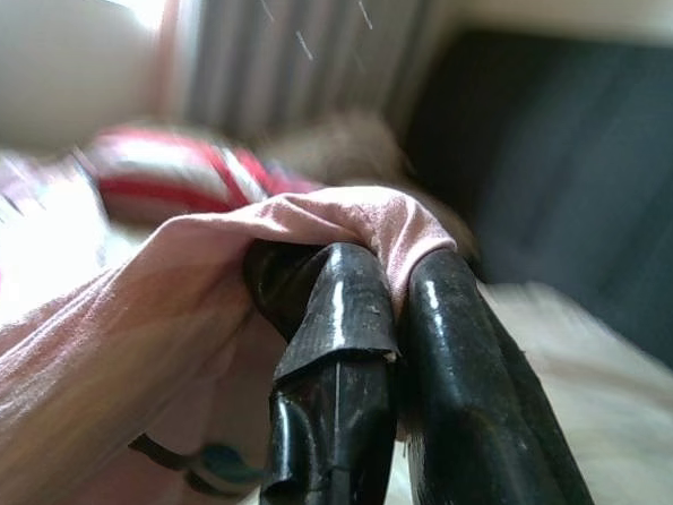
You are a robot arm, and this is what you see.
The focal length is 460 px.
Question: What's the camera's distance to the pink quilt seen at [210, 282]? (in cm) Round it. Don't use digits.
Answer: eleven centimetres

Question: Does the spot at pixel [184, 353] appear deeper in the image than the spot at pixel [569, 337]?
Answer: nope

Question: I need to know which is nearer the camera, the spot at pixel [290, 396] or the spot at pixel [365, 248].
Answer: the spot at pixel [290, 396]

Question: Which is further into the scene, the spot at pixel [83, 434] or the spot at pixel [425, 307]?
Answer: the spot at pixel [83, 434]

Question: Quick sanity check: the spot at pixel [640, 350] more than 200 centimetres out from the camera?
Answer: nope

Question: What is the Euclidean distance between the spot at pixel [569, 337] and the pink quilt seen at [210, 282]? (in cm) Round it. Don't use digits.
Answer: one hundred four centimetres

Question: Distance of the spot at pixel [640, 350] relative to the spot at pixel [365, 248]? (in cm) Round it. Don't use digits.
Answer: one hundred five centimetres

